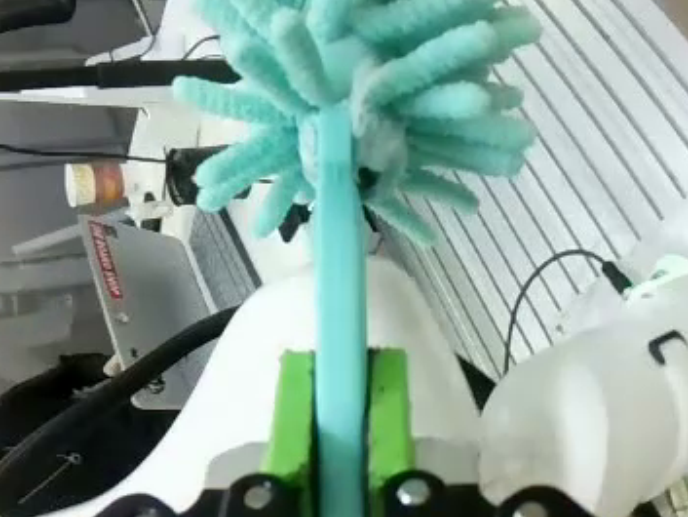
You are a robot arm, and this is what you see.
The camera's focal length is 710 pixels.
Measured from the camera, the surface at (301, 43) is 14 cm away.
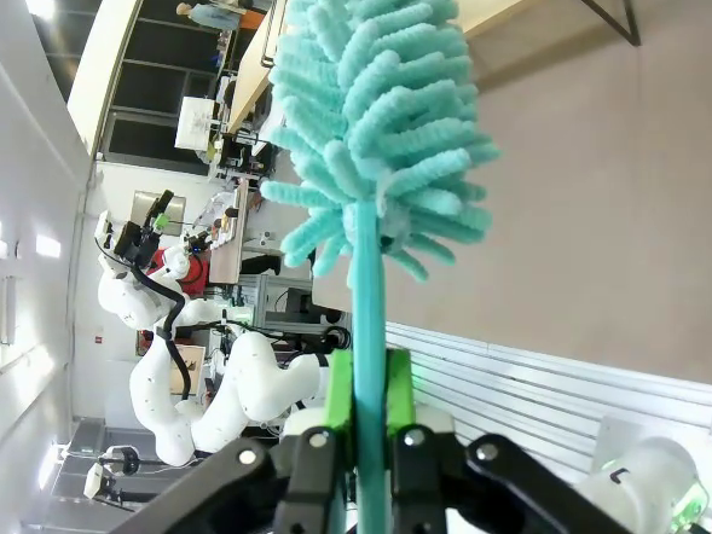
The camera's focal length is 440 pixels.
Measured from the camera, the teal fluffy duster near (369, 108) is 14 cm away.
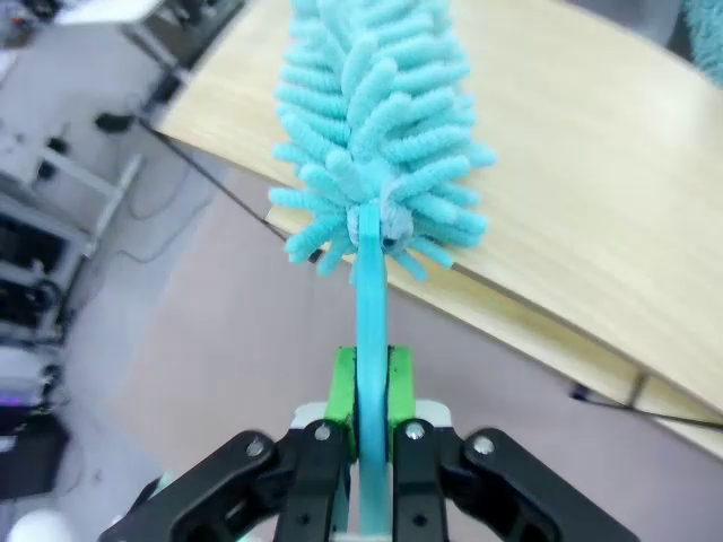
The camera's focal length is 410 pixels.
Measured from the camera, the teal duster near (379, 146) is 15 cm away.
